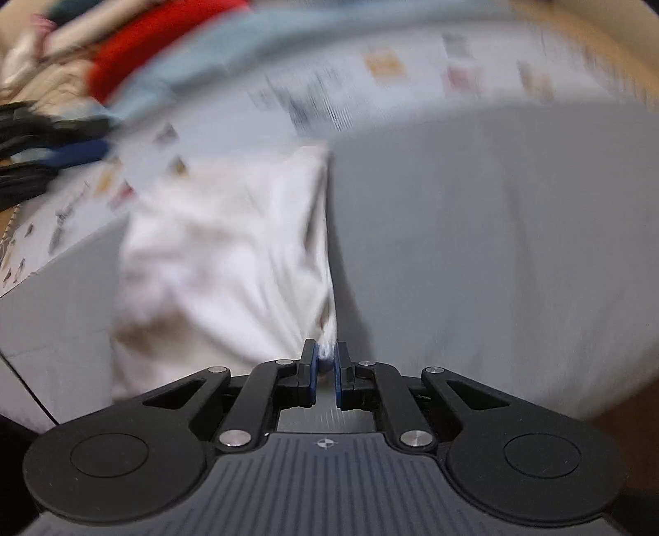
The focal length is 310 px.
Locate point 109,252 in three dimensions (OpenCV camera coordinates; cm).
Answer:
(-33.8, -3.8, 39.2)

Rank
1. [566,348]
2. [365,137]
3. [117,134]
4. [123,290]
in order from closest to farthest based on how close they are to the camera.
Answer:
[566,348]
[123,290]
[365,137]
[117,134]

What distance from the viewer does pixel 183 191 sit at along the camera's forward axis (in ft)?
0.958

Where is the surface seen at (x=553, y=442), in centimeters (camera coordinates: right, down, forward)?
(4.9, 3.6, 4.6)

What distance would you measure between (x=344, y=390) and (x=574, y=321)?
0.208m

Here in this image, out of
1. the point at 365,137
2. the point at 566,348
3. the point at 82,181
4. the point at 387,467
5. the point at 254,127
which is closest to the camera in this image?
the point at 387,467

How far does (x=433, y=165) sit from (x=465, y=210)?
6.9 centimetres

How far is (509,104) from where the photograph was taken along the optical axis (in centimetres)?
32.0

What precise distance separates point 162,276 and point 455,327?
0.781ft

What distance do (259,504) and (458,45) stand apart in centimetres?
68.2

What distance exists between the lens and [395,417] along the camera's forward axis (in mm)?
66

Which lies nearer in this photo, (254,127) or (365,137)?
(365,137)

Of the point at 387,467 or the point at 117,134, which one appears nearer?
the point at 387,467

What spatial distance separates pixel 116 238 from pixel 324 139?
0.350 m

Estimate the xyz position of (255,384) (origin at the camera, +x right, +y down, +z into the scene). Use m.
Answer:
(-0.020, 0.030, 0.082)

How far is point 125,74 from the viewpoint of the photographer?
2.151ft

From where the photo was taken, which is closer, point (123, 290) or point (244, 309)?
point (244, 309)

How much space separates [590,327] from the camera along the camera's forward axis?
0.571 ft

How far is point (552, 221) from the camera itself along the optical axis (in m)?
0.227

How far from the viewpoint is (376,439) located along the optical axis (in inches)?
2.27

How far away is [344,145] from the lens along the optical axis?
34.7 centimetres

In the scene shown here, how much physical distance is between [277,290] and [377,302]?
0.269ft

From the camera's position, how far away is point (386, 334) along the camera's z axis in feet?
0.726
